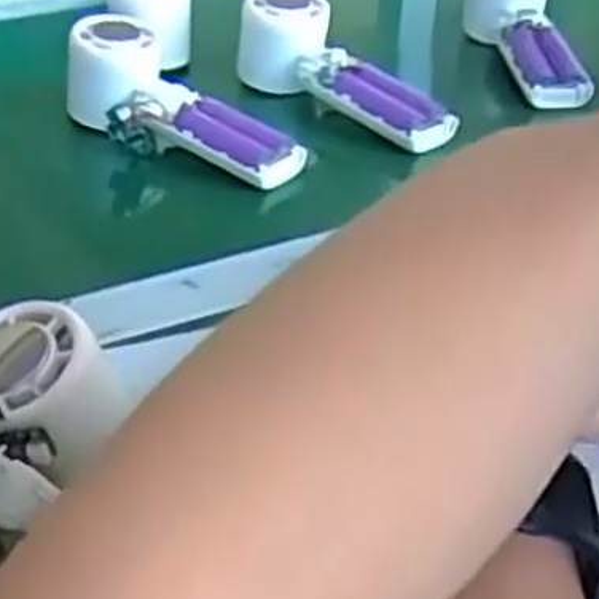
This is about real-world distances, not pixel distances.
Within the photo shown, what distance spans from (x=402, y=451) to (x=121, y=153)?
464 mm

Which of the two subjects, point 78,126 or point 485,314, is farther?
point 78,126

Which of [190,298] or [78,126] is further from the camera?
[78,126]

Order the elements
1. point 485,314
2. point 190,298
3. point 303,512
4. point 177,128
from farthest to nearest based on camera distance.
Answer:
point 177,128 → point 190,298 → point 485,314 → point 303,512

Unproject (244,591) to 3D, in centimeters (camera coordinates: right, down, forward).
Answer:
(-1.0, 5.0, 19.5)

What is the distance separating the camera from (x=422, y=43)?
3.550 ft

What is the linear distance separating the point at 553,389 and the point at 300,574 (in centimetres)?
7.1

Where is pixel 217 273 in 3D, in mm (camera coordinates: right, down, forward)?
(-39, -13, 538)

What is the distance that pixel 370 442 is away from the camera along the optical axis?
224mm

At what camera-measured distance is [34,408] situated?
1.188ft

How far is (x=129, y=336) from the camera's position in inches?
19.35

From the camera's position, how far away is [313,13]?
0.713 metres

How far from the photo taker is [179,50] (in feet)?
2.515

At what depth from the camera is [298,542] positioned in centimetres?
20.4

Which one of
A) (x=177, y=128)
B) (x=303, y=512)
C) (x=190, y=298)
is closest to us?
(x=303, y=512)

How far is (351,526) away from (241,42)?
56.0 centimetres

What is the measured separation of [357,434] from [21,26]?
689 millimetres

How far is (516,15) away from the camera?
779 mm

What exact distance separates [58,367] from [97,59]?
1.076 ft

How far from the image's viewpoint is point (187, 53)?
76.8cm

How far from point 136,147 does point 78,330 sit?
0.939ft

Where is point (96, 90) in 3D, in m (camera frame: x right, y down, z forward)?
(-0.121, -0.124, 0.660)
